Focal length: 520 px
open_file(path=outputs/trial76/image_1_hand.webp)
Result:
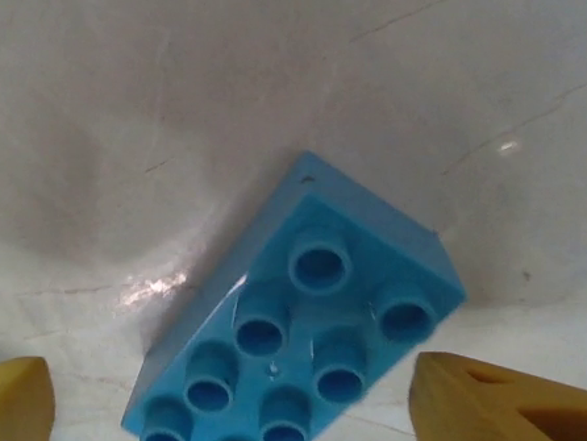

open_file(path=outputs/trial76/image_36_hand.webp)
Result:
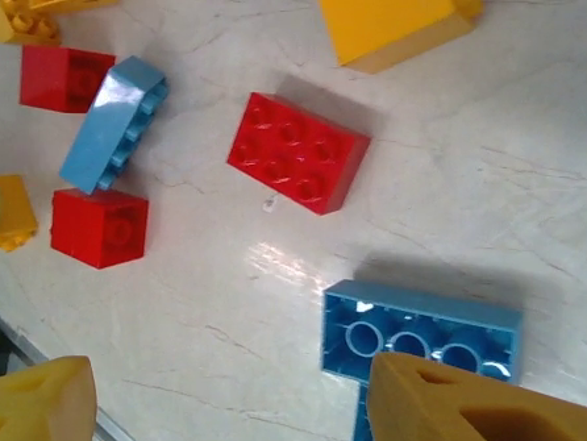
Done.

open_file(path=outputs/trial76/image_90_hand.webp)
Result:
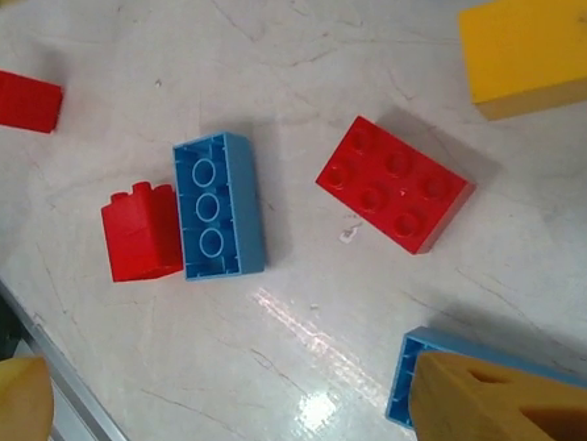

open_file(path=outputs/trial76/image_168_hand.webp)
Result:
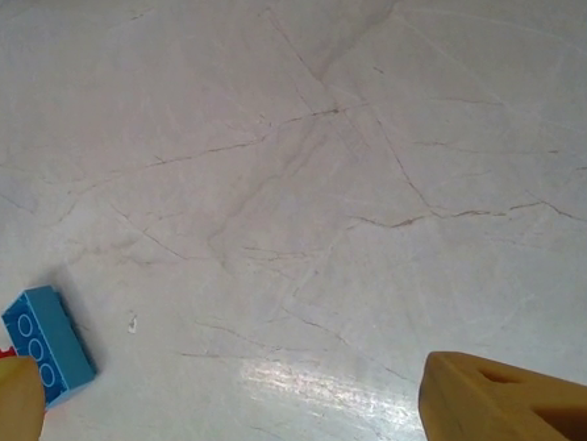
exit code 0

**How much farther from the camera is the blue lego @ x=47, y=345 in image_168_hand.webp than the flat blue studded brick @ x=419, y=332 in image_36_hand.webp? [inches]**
5 inches.

